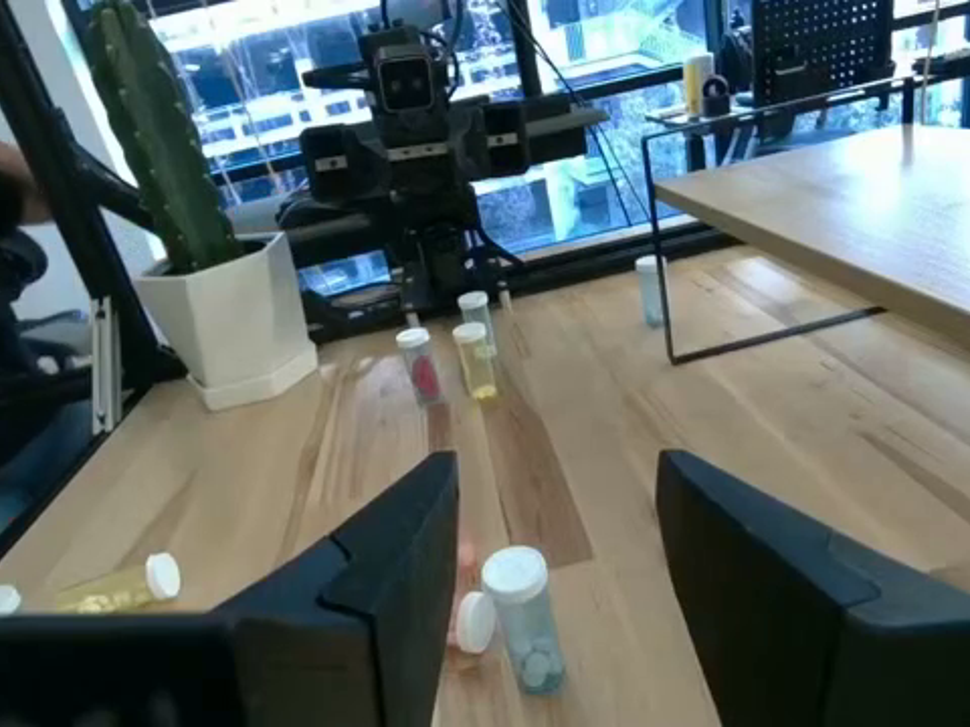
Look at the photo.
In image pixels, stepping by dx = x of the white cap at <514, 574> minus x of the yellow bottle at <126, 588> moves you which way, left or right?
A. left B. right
B.
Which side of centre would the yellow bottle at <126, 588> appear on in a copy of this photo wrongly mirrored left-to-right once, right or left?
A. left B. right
B.
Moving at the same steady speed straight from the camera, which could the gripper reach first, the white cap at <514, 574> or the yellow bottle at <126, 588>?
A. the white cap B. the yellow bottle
A.
